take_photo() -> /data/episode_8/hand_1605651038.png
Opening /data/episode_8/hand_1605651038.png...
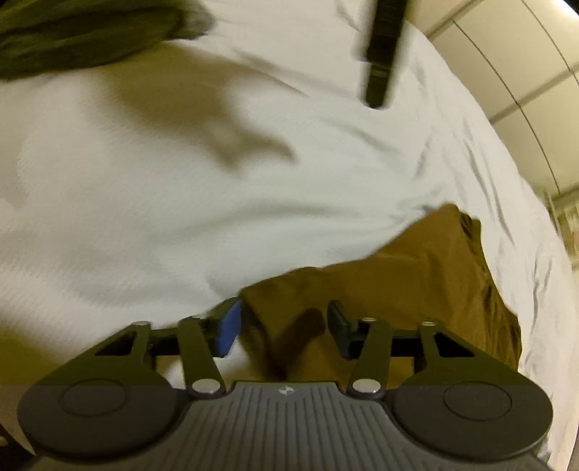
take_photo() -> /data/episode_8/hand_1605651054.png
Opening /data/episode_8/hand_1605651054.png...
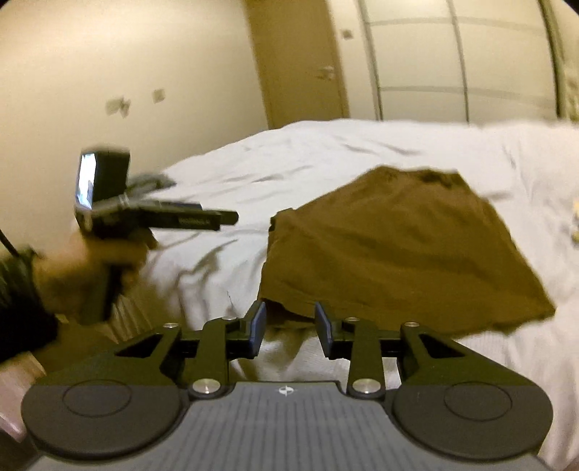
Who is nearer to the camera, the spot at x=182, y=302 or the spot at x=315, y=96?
The spot at x=182, y=302
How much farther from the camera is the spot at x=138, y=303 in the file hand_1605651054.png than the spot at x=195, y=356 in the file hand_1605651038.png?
21.8 cm
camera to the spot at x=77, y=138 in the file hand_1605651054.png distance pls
Around 117.9 cm
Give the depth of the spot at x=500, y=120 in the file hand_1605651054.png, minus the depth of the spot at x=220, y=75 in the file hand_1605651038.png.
125.1 cm
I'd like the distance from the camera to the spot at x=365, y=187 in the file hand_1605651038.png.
Around 26.7 cm
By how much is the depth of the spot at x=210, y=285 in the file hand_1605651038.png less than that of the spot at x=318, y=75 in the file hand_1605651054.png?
194.3 cm
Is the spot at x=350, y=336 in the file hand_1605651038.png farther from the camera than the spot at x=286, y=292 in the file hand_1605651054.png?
No
